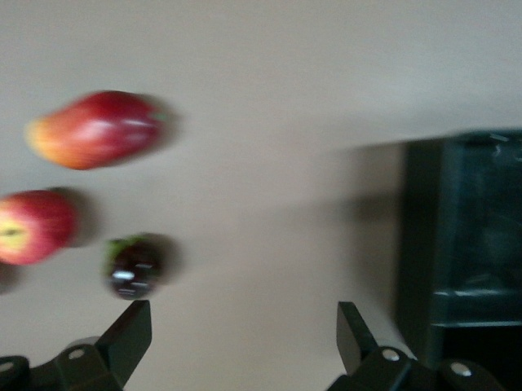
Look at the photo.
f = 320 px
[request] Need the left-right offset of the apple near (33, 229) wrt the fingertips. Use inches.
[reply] left: 7.9
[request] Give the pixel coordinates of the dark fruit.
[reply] (134, 268)
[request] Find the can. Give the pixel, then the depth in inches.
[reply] not found
